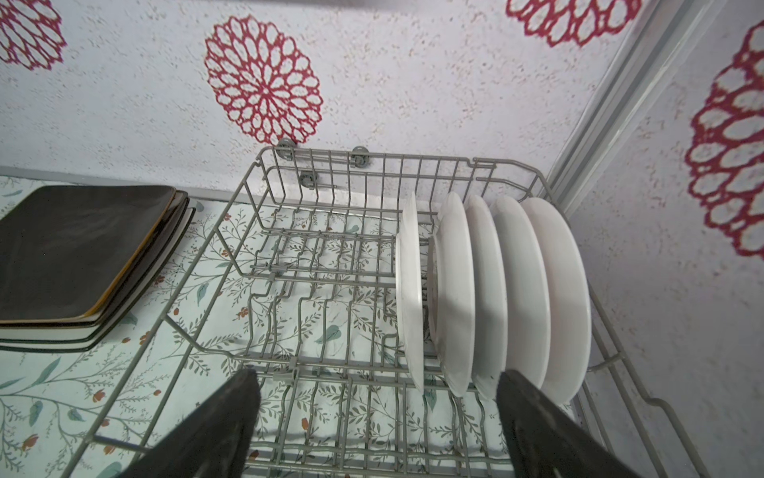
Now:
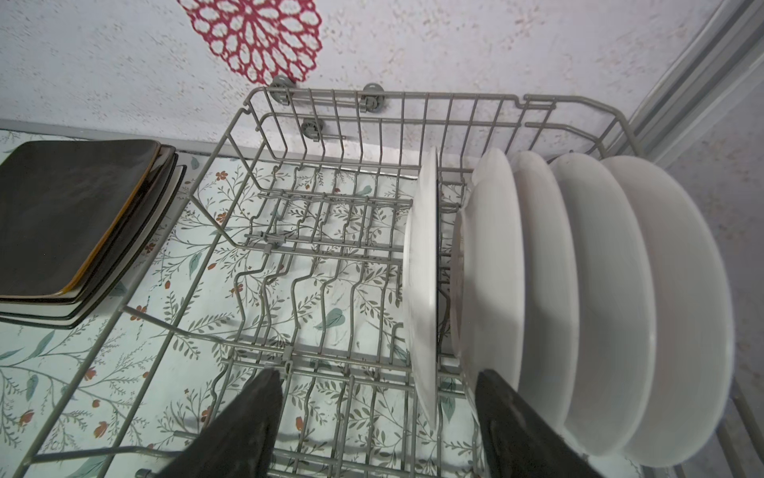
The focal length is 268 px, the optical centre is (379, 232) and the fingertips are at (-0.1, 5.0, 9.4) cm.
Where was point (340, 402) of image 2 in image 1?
[340, 403]
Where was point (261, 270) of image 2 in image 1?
[265, 295]
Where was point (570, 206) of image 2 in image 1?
[500, 232]
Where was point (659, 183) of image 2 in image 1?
[548, 212]
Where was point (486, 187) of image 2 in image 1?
[448, 218]
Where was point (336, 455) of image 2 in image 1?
[339, 446]
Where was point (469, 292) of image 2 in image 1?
[441, 303]
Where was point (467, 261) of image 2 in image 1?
[439, 280]
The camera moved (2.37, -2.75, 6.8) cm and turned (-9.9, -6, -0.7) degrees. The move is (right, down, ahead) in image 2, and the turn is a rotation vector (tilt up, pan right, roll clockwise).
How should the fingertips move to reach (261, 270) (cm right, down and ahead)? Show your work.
Same point in image 1: (265, 295)
Lens distortion: small
With the camera's turn undone = (265, 295) rotated by (9.9, 6, 0.7) degrees = (299, 245)
Disparity in x = 299 - 261 = 38 px
Pixels from centre = 299 - 379 = -80 px
Depth = (focal length * move right - pixels from centre * move ahead) / disparity = (268 * 2.37 - (-80) * 6.8) / 38 = (635.16 - (-544)) / 38 = 1179.16 / 38 = 31.0 cm
Right of the camera ≈ -13.7 cm
Down from the camera ≈ 4.2 cm
Offset = (right, down, depth) - fingertips = (-13.7, 4.2, 31.0) - (-0.1, 5.0, 9.4) = (-13.6, -0.8, 21.6) cm
Between the fingers? no
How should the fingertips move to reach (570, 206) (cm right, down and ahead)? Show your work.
Same point in image 1: (500, 232)
Lens distortion: small
With the camera's turn undone = (500, 232) rotated by (9.9, 6, 0.7) degrees = (538, 186)
Disparity in x = 538 - 570 = -32 px
Pixels from centre = 538 - 379 = 159 px
Depth = (focal length * move right - pixels from centre * move ahead) / disparity = (268 * 2.37 - 159 * 6.8) / (-32) = (635.16 - 1081.2) / (-32) = -446.04 / (-32) = 13.9 cm
Right of the camera ≈ 10.0 cm
Down from the camera ≈ -1.2 cm
Offset = (right, down, depth) - fingertips = (10.0, -1.2, 13.9) - (-0.1, 5.0, 9.4) = (10.1, -6.2, 4.5) cm
Between the fingers? no
